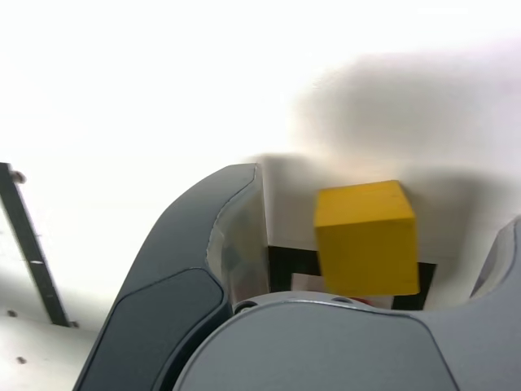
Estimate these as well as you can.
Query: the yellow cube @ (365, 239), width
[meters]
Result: Approximately 0.041 m.
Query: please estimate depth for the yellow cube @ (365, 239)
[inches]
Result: 5.3 in or so.
